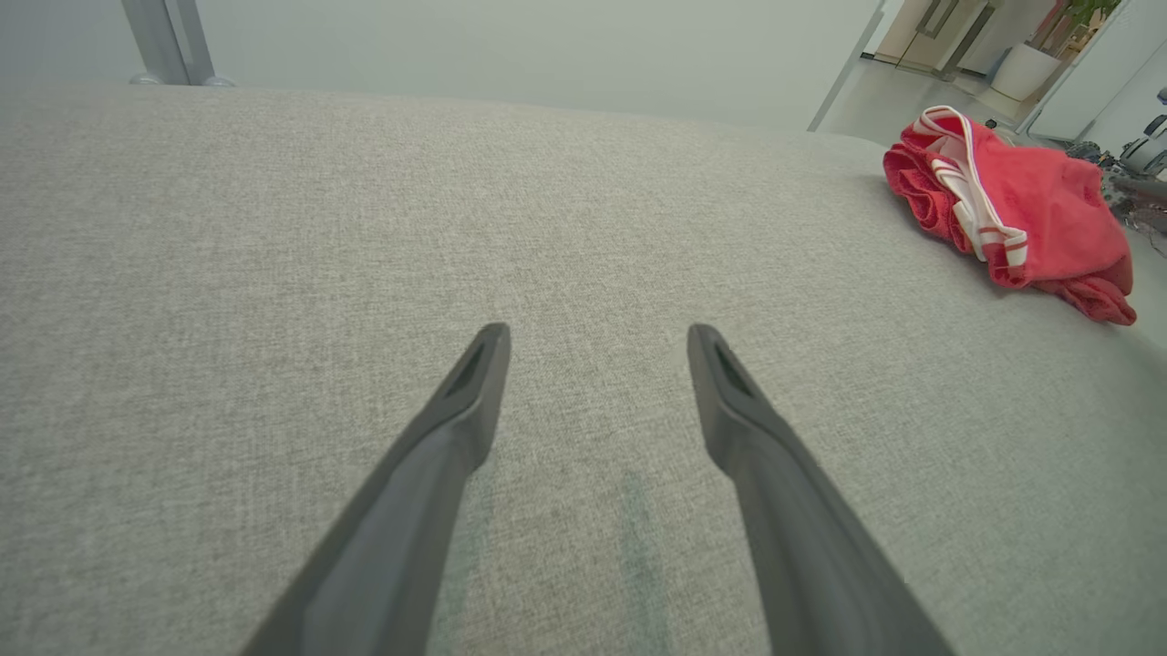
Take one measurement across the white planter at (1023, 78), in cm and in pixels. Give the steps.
Actual span ≈ 32.7 cm
Endpoints: (1013, 97), (1038, 50)
Apparent span = sqrt((1038 - 1013)^2 + (97 - 50)^2) = 53 px
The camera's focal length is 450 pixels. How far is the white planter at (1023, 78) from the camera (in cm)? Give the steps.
Distance from the camera = focal length * actual span / apparent span = 450 * 32.7 / 53 = 277.6 cm
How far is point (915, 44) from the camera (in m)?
2.66
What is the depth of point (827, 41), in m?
0.69
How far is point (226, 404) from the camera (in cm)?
12.3
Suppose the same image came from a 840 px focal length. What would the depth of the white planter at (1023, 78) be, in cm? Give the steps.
Distance from the camera = focal length * actual span / apparent span = 840 * 32.7 / 53 = 518.3 cm
